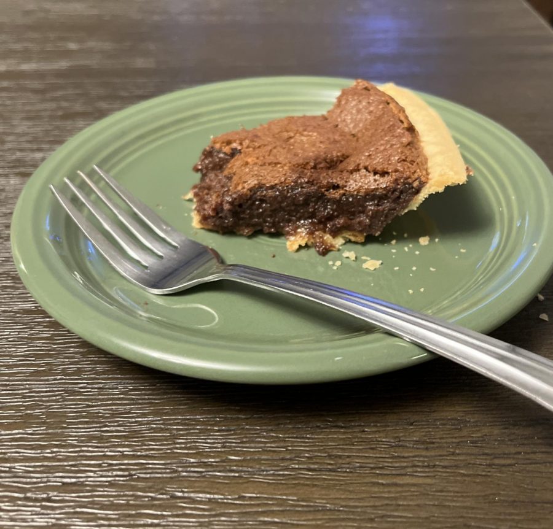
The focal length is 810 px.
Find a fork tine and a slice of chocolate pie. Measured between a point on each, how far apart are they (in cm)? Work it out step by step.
Fork tine: pixel (98, 238), depth ≈ 26.7 cm
Slice of chocolate pie: pixel (327, 170), depth ≈ 28.1 cm
Gap across the image ≈ 8.0 cm
Depth gap = 28.1 − 26.7 = 1.4 cm
Straight-line distance = √(gap across the image² + depth gap²) = √(8.0² + 1.4²) = 8.1 cm
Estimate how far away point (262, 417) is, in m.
0.228
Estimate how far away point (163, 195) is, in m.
0.301
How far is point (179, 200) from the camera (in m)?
0.300
